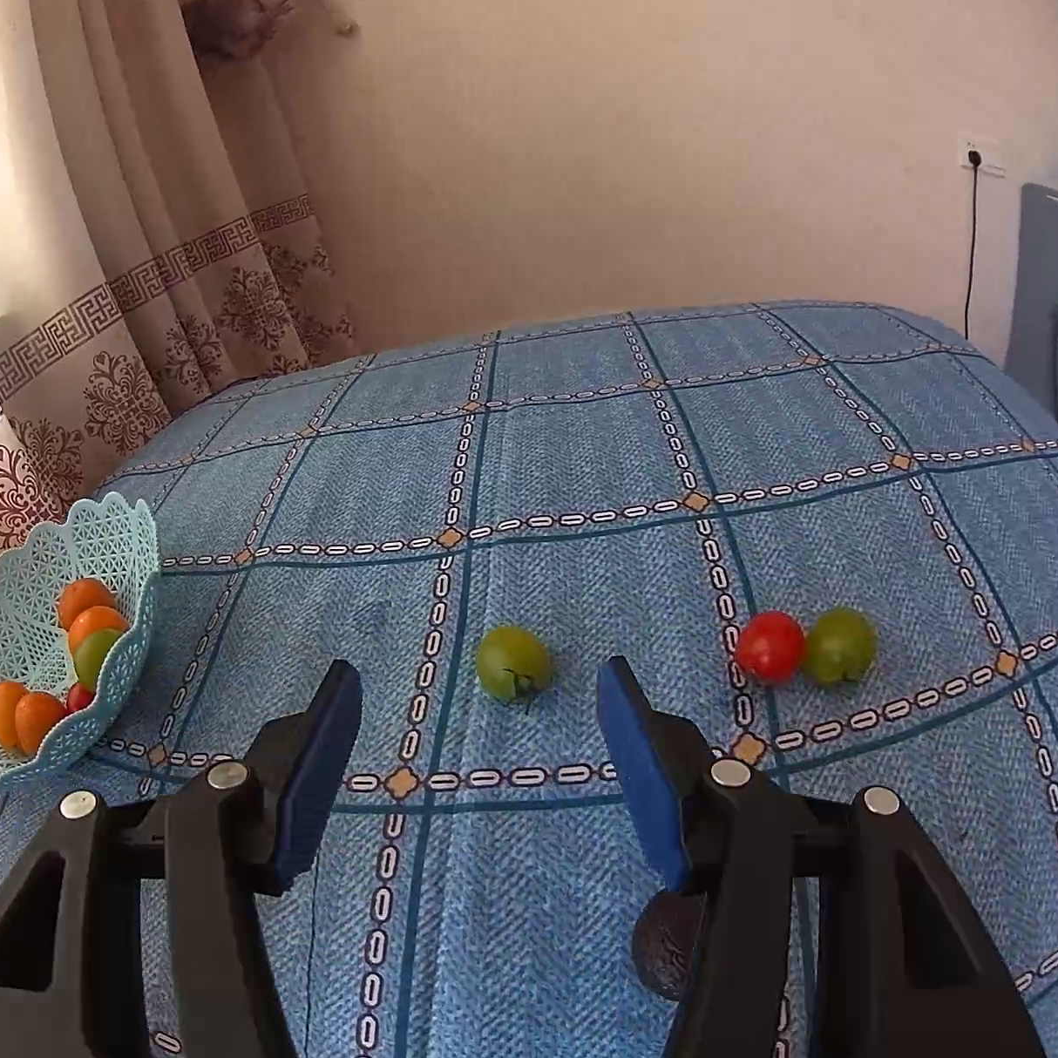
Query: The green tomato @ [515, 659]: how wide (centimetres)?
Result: 2.8 centimetres
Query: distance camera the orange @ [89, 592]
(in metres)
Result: 0.256 metres
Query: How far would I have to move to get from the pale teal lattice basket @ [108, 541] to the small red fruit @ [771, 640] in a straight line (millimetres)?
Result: 369 millimetres
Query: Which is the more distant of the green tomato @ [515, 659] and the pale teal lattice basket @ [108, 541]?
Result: The pale teal lattice basket
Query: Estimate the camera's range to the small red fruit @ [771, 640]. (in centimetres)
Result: 16.6 centimetres
